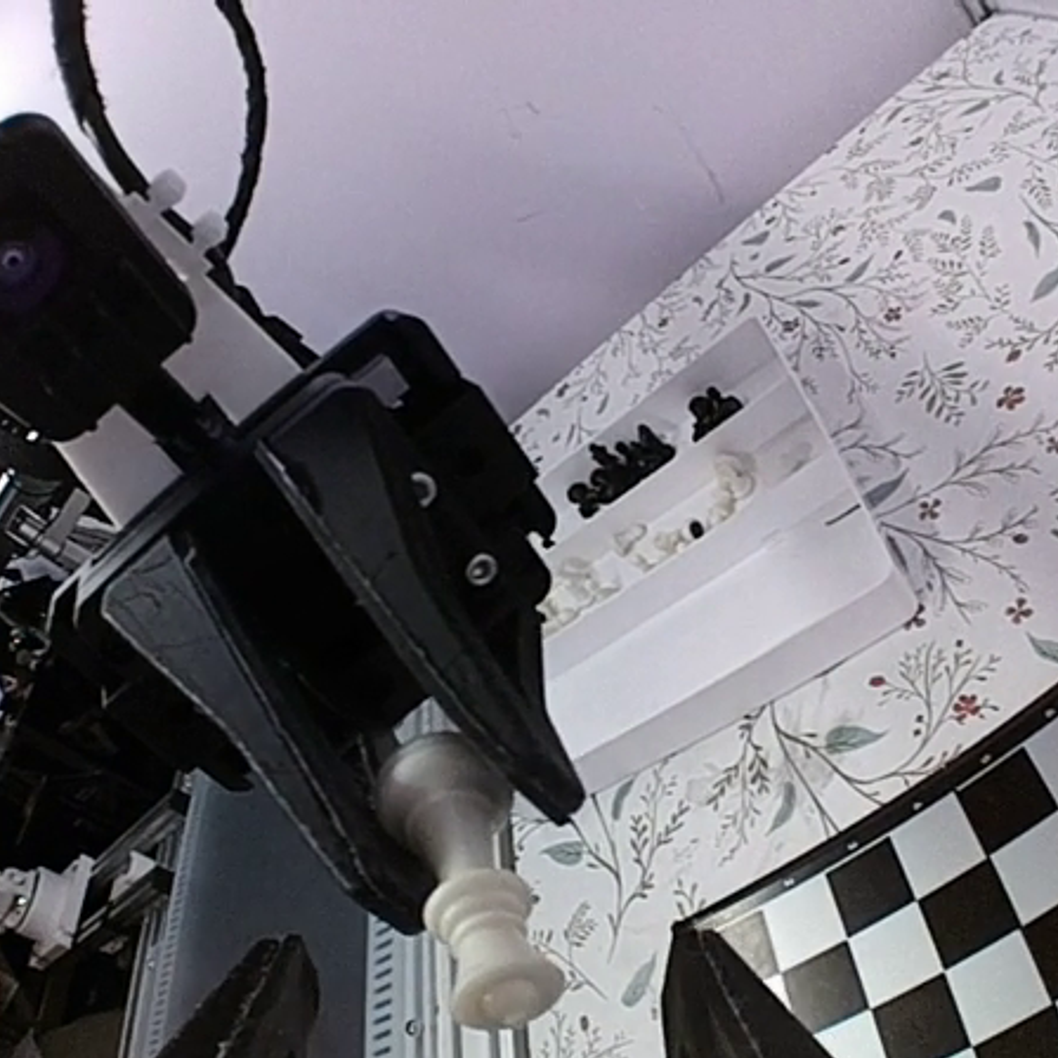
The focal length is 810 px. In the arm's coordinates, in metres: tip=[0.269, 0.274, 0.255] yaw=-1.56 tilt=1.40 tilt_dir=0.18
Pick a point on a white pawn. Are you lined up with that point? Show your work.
White pawn: pixel (440, 801)
Spot straight below the gripper: (484, 973)
Gap right in the image ≈ 0.005 m, after correcting for the viewing angle (in raw pixels, the point is left of the landing spot)
Gap up in the image ≈ 0.018 m
Image right, in the arm's axes = (cos(yaw), sin(yaw)) = (cos(-1.56), sin(-1.56)) = (0.011, -1.000)
Image up, in the arm's axes = (-sin(yaw), cos(yaw)) = (1.000, 0.011)
Move = gap right × image right + gap up × image up = 0.005 × (0.011, -1.000) + 0.018 × (1.000, 0.011) = (0.018, -0.005) m
Goal = tip + move = (0.269, 0.274) + (0.018, -0.005) = (0.287, 0.269) m
Length of the move = √(0.018² + (-0.005)²) = 0.019 m
Lined up (within 0.02 m)? 0.019 < 0.02, so yes
